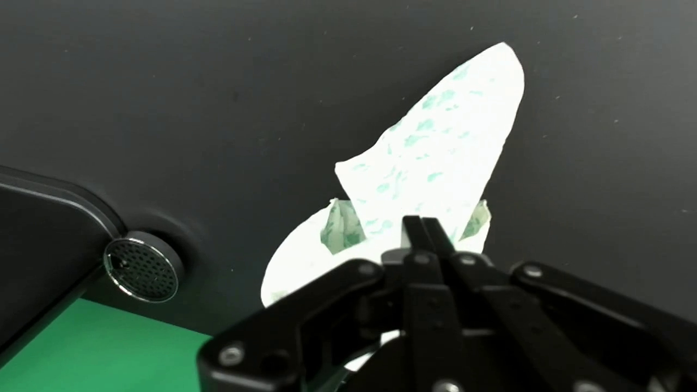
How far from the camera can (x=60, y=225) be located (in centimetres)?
44.3

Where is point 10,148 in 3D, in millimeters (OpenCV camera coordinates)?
(-374, -55, 440)

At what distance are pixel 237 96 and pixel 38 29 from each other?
0.625 feet

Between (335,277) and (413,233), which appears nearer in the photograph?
(335,277)

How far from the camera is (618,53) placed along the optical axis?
29.2 cm

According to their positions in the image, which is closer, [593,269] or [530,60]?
[530,60]

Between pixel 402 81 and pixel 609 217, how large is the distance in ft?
0.726

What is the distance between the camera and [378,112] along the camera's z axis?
13.60 inches

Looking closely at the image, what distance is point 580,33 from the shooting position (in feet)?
0.949

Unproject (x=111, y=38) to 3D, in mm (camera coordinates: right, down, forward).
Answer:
(-213, -142, 355)

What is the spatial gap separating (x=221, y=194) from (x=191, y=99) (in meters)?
0.101

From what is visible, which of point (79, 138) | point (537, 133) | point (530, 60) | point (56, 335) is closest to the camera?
point (530, 60)

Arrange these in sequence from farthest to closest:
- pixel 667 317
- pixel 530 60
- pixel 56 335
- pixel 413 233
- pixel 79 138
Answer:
pixel 56 335 > pixel 79 138 > pixel 530 60 > pixel 413 233 > pixel 667 317

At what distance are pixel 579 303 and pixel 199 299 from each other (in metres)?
0.484

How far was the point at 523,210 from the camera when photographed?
1.205 feet

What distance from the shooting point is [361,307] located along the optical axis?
0.117 m

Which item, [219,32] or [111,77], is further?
[111,77]

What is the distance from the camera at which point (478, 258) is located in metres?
0.129

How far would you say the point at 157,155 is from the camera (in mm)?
410

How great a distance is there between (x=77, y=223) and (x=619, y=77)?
54.3 cm

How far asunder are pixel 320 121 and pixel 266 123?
5.2 centimetres

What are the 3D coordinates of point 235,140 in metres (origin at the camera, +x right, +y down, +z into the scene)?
(-0.111, -0.056, 0.384)

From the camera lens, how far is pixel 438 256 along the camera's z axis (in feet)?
0.440
